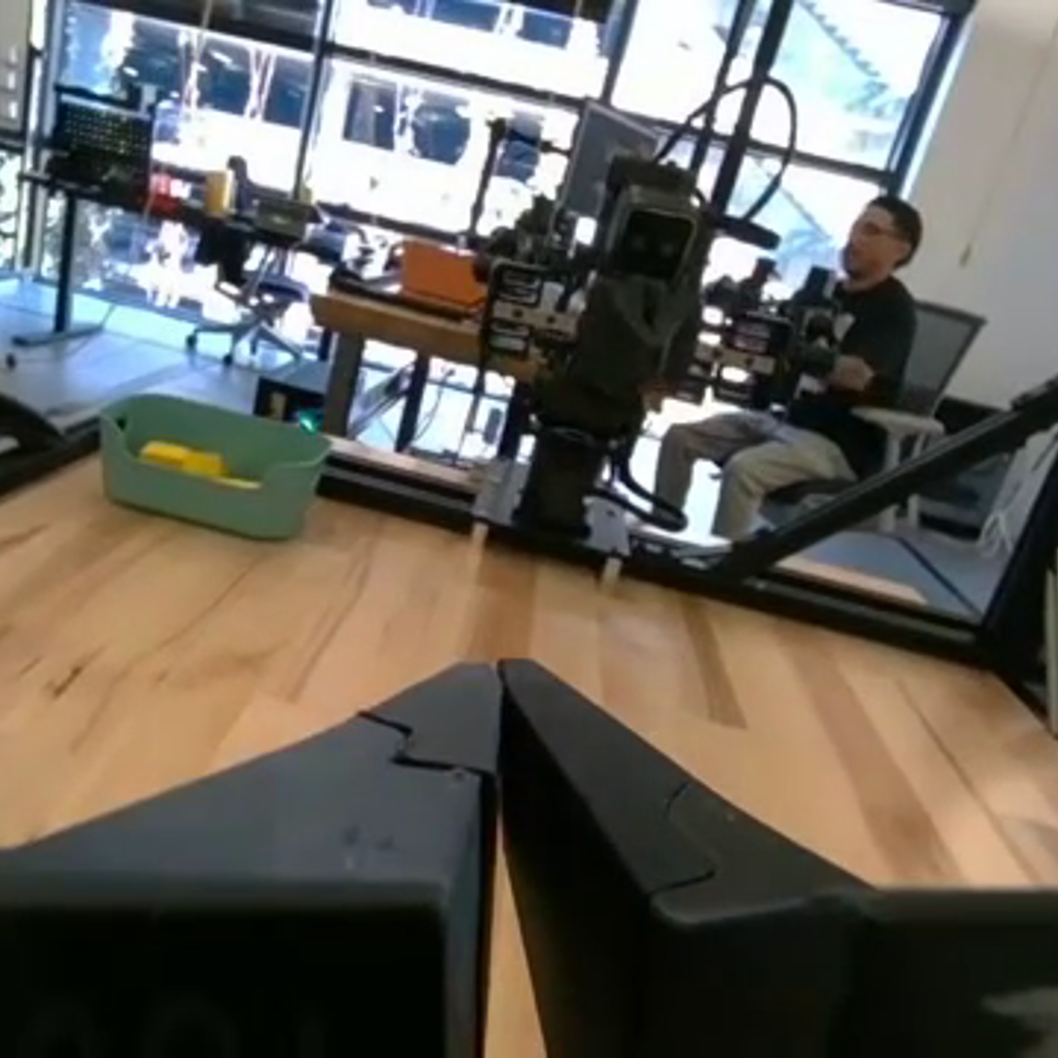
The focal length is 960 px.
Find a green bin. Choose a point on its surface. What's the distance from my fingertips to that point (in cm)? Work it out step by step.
Where the fingertips would meet: at (491, 705), depth ≈ 11.0 cm
Green bin: at (136, 424), depth ≈ 71.2 cm
Forward = object depth - fingertip depth = 71.2 - 11.0 = 60.2 cm
Right of the fingertips ≈ -20.9 cm
Down from the fingertips ≈ -10.5 cm
Total distance = √(forward² + right² + down²) = √(60.2² + (-20.9)² + (-10.5)²) = 64.6 cm
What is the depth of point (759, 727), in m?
0.555
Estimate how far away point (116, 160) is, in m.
4.260
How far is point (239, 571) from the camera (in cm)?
60.0
